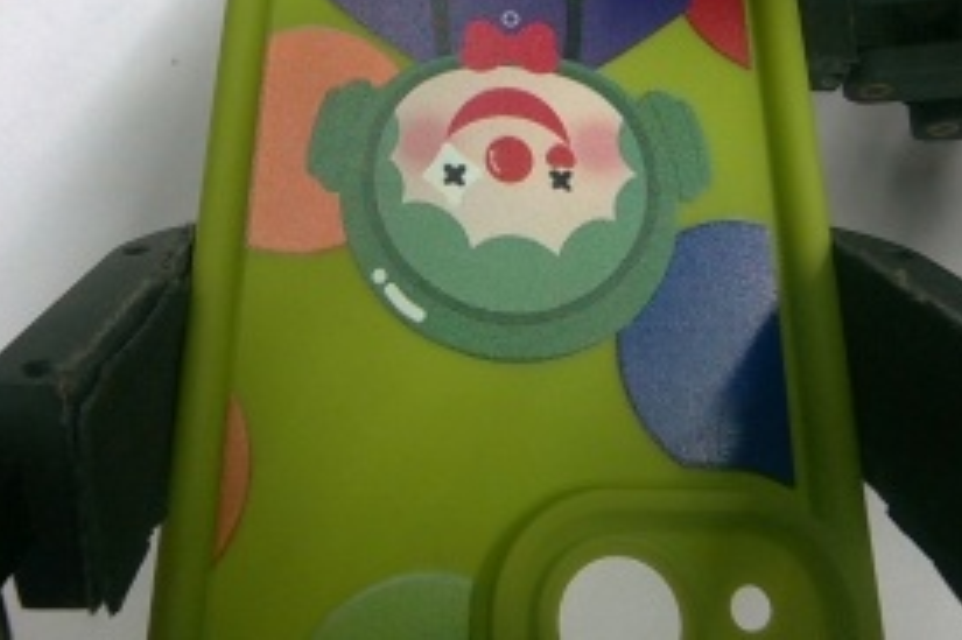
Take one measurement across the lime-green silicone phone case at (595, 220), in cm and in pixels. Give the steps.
Real span: about 6.7 cm
Opposite edges: (201, 220), (823, 220)
Span in the image = 823 - 201 = 622 px
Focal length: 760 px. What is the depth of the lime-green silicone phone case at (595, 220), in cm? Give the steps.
Depth = focal length * real span / span in the image = 760 * 6.7 / 622 = 8.2 cm
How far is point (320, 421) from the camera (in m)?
0.075
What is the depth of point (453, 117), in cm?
8.4
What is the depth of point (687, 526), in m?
0.073
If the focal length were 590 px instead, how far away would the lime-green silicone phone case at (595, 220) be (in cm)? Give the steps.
Depth = focal length * real span / span in the image = 590 * 6.7 / 622 = 6.4 cm
